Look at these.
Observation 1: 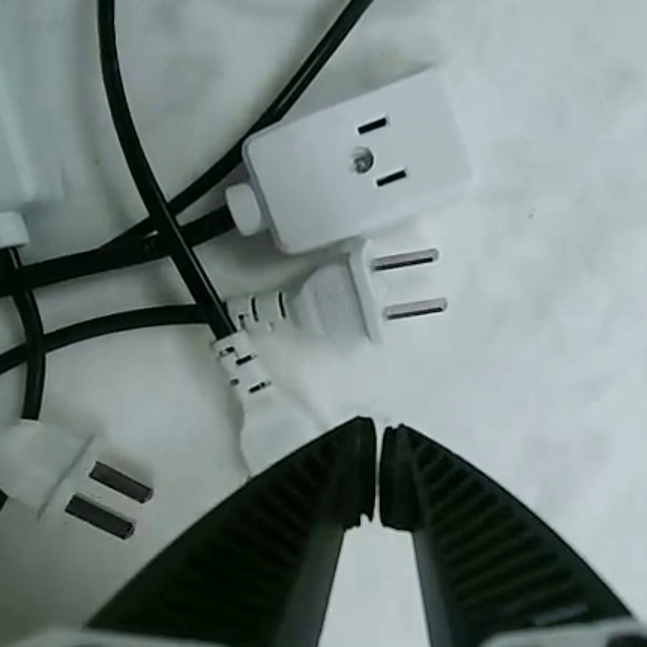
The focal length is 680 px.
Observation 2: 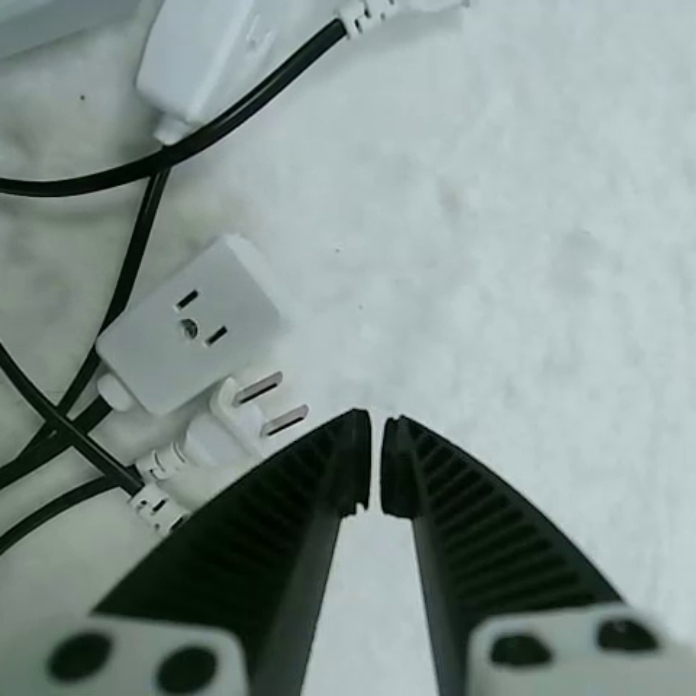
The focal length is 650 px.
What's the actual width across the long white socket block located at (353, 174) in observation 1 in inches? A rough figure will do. 1 in.
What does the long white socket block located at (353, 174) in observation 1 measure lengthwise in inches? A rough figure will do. 2 in.
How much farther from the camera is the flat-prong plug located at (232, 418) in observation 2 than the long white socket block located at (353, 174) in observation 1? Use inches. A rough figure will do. 1 in.
